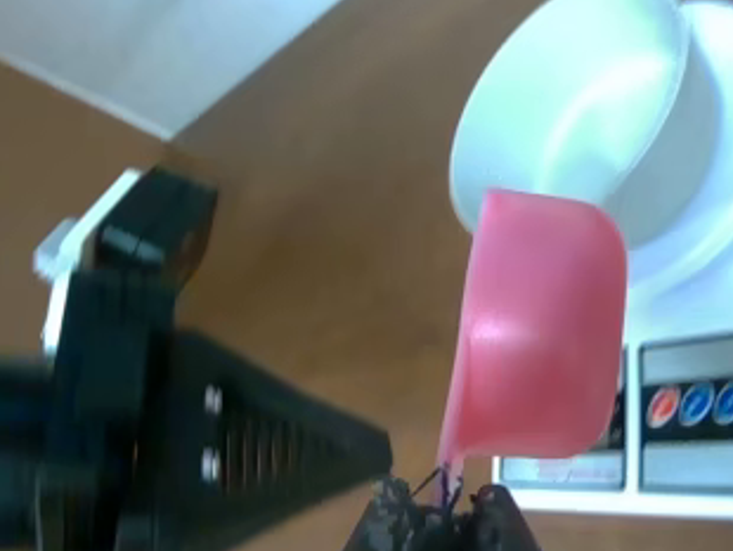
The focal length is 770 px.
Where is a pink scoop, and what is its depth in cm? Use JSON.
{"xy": [545, 284], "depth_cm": 10.5}
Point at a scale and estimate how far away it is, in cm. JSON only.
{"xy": [724, 443], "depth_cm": 26.8}
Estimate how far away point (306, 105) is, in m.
0.748
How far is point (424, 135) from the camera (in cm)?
54.9
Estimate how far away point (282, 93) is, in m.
0.814
